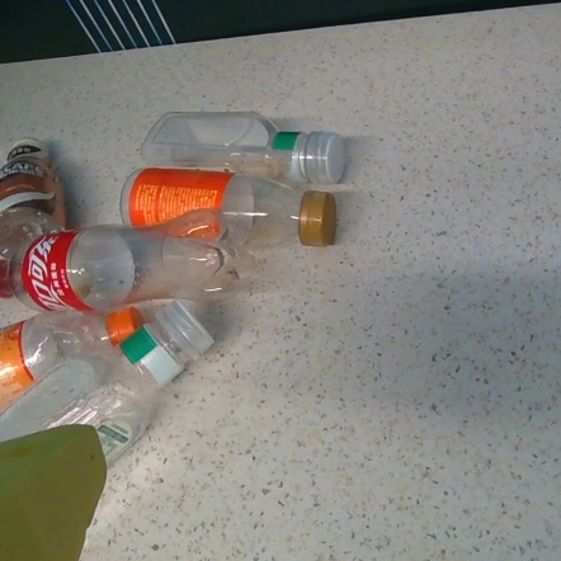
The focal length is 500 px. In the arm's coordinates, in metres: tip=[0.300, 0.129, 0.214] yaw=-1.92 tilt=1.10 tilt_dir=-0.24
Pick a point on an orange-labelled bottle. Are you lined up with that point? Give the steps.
Orange-labelled bottle: pixel (221, 204)
Going straight down, the gripper lands at: (429, 559)
Error right in the picture ≈ -0.118 m
Error up in the picture ≈ 0.216 m
Picture right, in the arm's axes = (cos(yaw), sin(yaw)) = (cos(-1.92), sin(-1.92)) = (-0.342, -0.940)
Picture up, in the arm's axes = (-sin(yaw), cos(yaw)) = (0.940, -0.342)
Move = error right × picture right + error up × picture up = -0.118 × (-0.342, -0.940) + 0.216 × (0.940, -0.342) = (0.243, 0.037) m
New position = tip + move = (0.300, 0.129) + (0.243, 0.037) = (0.543, 0.166) m
Length of the move = √(0.243² + 0.037²) = 0.246 m
Lined up (within 0.02 m)? 0.246 ≥ 0.02, so no
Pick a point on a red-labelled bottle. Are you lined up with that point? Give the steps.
Red-labelled bottle: pixel (94, 264)
Going straight down, the gripper lands at: (429, 559)
Error right in the picture ≈ -0.204 m
Error up in the picture ≈ 0.175 m
Picture right, in the arm's axes = (cos(yaw), sin(yaw)) = (cos(-1.92), sin(-1.92)) = (-0.342, -0.940)
Picture up, in the arm's axes = (-sin(yaw), cos(yaw)) = (0.940, -0.342)
Move = error right × picture right + error up × picture up = -0.204 × (-0.342, -0.940) + 0.175 × (0.940, -0.342) = (0.234, 0.132) m
New position = tip + move = (0.300, 0.129) + (0.234, 0.132) = (0.534, 0.261) m
Length of the move = √(0.234² + 0.132²) = 0.269 m
Lined up (within 0.02 m)? 0.269 ≥ 0.02, so no
